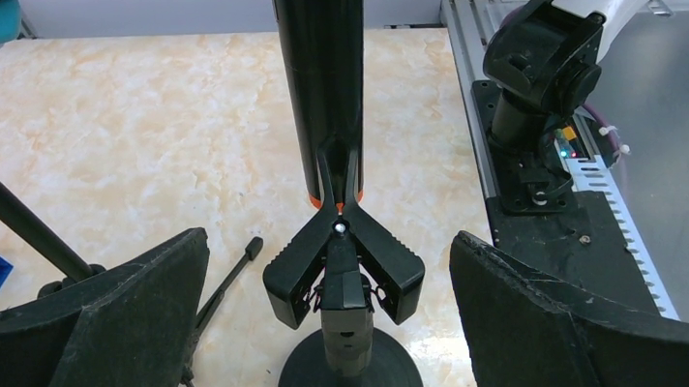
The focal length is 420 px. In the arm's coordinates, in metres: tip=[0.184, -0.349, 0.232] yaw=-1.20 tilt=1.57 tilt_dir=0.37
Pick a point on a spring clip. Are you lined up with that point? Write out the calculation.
Spring clip: at (344, 270)
Spot straight below the gripper: (324, 242)
Error right in the picture ≈ 0.007 m
Error up in the picture ≈ -0.016 m
Picture right, in the arm's axes = (cos(yaw), sin(yaw)) = (cos(-1.20), sin(-1.20)) = (0.362, -0.932)
Picture up, in the arm's axes = (-sin(yaw), cos(yaw)) = (0.932, 0.362)
Move = error right · picture right + error up · picture up = 0.007 · (0.362, -0.932) + (-0.016) · (0.932, 0.362) = (-0.012, -0.012) m
New position = tip + move = (0.184, -0.349) + (-0.012, -0.012) = (0.172, -0.361) m
Distance to move = √((-0.012)² + (-0.012)²) = 0.017 m
Lined up (within 0.02 m)? 0.017 < 0.02, so yes
